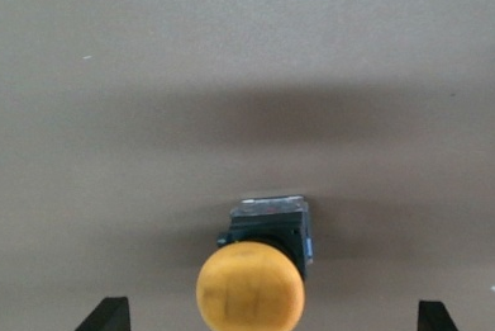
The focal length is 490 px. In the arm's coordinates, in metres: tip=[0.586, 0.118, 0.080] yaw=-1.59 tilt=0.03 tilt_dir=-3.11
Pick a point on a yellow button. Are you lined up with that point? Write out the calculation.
Yellow button: at (251, 293)
Where the gripper would land: (279, 306)
Gap right in the picture ≈ -0.010 m
Gap up in the picture ≈ 0.005 m
Picture right, in the arm's axes = (cos(yaw), sin(yaw)) = (cos(-1.59), sin(-1.59)) = (-0.019, -1.000)
Picture up, in the arm's axes = (-sin(yaw), cos(yaw)) = (1.000, -0.019)
Move = gap right × picture right + gap up × picture up = -0.010 × (-0.019, -1.000) + 0.005 × (1.000, -0.019) = (0.005, 0.010) m
Goal = tip + move = (0.586, 0.118) + (0.005, 0.010) = (0.591, 0.128) m
Distance to move = √(0.005² + 0.010²) = 0.011 m
Lined up (within 0.02 m)? 0.011 < 0.02, so yes
